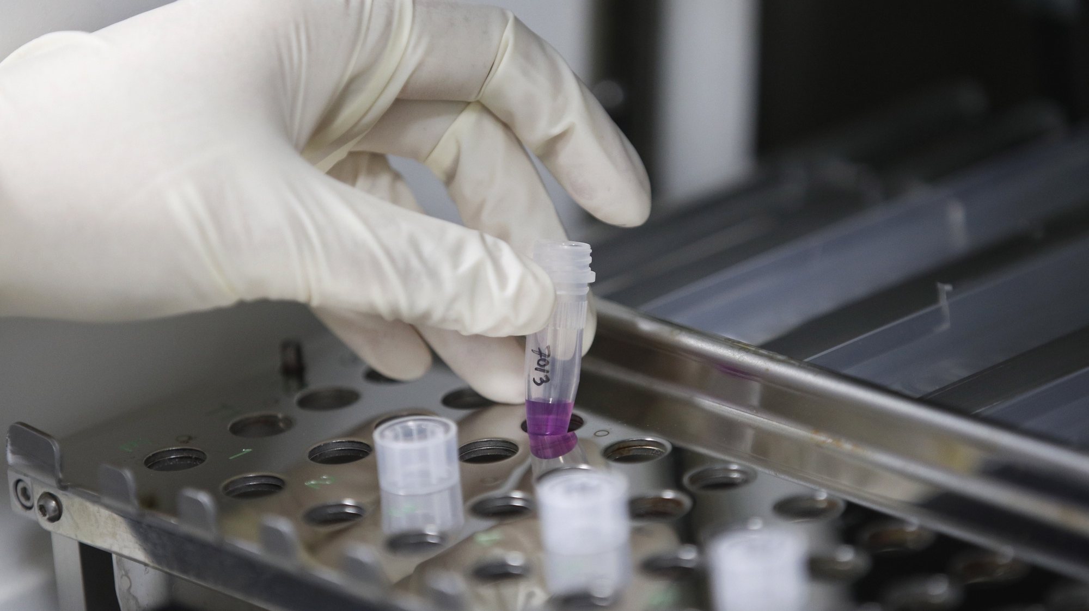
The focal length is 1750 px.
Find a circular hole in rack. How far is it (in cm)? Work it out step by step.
Pixel: (719, 477)
Edges: (684, 482), (754, 473)
Apparent span = √((754 - 684)² + (482 - 473)²) = 71 px
True span ≈ 1.3 cm
Depth = focal length · true span / apparent span = 1750 · 1.3 / 71 = 32.0 cm
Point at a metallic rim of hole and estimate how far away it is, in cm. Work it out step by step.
Pixel: (923, 594)
Edges: (882, 596), (962, 593)
Apparent span = √((962 - 882)² + (596 - 593)²) = 80 px
True span ≈ 1.3 cm
Depth = focal length · true span / apparent span = 1750 · 1.3 / 80 = 28.4 cm
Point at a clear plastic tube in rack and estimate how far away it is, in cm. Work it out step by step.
Pixel: (556, 349)
Edges: (545, 458), (569, 242)
Apparent span = √((569 - 545)² + (458 - 242)²) = 217 px
True span ≈ 4.2 cm
Depth = focal length · true span / apparent span = 1750 · 4.2 / 217 = 33.9 cm
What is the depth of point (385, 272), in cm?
31.4
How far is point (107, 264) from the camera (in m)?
0.306
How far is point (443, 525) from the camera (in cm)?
30.5
